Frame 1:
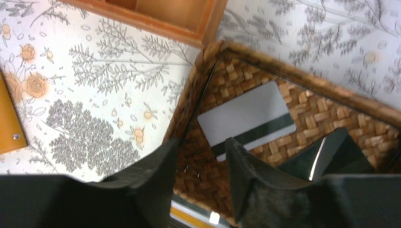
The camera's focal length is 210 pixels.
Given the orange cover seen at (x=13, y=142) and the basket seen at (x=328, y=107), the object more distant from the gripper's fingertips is the orange cover.
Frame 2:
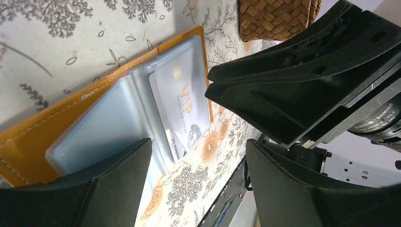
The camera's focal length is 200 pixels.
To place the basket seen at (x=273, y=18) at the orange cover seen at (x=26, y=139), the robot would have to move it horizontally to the left in the image.
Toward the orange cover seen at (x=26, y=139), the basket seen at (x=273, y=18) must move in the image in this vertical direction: down.
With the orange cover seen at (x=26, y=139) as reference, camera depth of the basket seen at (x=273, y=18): farther.
